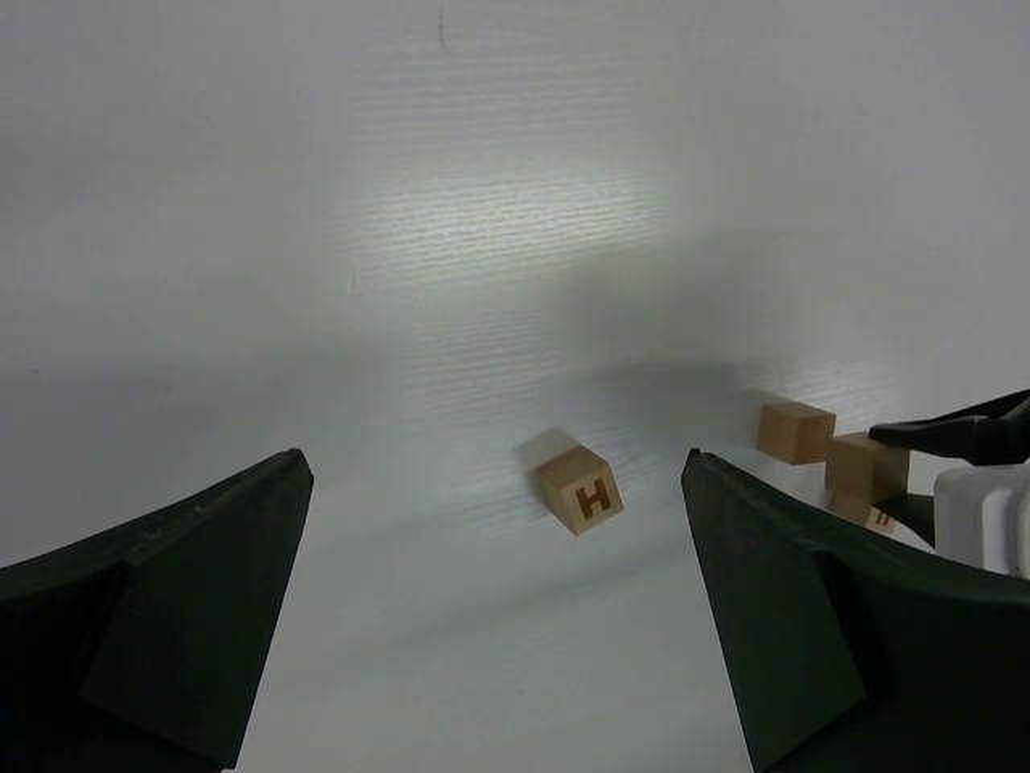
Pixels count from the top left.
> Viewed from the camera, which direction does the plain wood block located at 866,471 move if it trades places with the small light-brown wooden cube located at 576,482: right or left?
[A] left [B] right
[A] left
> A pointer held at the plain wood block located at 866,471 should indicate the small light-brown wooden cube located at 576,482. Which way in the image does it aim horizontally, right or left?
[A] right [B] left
[B] left
